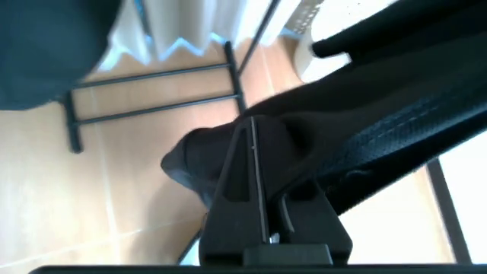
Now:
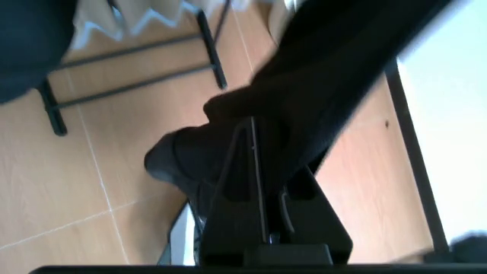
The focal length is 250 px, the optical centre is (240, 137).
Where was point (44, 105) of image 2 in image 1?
[66, 121]
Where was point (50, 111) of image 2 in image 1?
[71, 127]
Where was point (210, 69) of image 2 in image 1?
[233, 98]
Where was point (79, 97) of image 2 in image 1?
[100, 115]
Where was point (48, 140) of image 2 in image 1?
[62, 157]
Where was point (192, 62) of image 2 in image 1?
[216, 90]
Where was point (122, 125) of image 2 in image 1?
[138, 148]
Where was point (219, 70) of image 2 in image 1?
[242, 99]
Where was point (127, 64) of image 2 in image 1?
[152, 87]
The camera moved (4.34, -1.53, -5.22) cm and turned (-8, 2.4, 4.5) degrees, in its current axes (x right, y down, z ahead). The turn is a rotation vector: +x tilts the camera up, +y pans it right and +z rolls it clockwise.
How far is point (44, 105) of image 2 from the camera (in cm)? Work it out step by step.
In image 1: (66, 121)
Lens distortion: small
Corrected for the turn = (66, 121) rotated by (8, -2.4, -4.5) degrees = (45, 99)
Parallax in y = 99 - 105 = -6 px, too small to triangulate
Estimated depth ≈ 106.5 cm
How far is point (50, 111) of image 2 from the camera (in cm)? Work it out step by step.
In image 1: (71, 127)
Lens distortion: small
Corrected for the turn = (71, 127) rotated by (8, -2.4, -4.5) degrees = (51, 105)
Parallax in y = 105 - 111 = -6 px, too small to triangulate
Estimated depth ≈ 105.6 cm
